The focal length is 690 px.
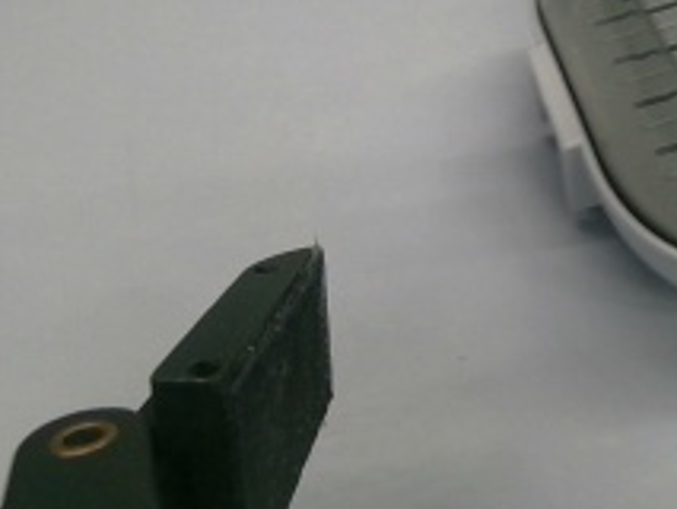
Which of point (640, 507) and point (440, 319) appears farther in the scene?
point (440, 319)

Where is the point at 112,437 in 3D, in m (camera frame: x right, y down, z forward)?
(-0.021, 0.017, 0.070)

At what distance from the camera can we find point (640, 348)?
0.156 m

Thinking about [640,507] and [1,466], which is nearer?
[640,507]

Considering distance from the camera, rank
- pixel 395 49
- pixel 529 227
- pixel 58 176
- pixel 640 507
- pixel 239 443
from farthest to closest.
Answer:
pixel 395 49, pixel 58 176, pixel 529 227, pixel 640 507, pixel 239 443

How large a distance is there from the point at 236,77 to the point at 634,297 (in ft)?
0.450

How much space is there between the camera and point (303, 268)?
95 mm

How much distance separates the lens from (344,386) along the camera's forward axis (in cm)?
16.0

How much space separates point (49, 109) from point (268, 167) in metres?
0.070

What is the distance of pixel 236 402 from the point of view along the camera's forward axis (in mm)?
70

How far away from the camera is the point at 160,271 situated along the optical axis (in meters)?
0.183

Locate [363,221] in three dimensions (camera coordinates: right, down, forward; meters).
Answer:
(0.007, -0.009, 0.187)

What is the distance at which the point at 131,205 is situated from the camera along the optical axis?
197 mm

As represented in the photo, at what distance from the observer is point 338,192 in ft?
0.633

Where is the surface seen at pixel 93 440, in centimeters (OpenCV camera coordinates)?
(-2.3, 1.8, 7.2)

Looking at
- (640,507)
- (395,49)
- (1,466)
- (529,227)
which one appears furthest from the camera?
(395,49)

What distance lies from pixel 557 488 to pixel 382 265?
0.227 feet

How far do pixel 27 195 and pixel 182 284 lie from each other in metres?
0.055

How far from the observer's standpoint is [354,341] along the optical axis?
166 mm

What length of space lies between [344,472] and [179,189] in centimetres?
9.2

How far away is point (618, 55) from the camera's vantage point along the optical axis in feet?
0.531

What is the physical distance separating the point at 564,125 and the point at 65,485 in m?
0.130

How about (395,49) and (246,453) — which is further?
(395,49)
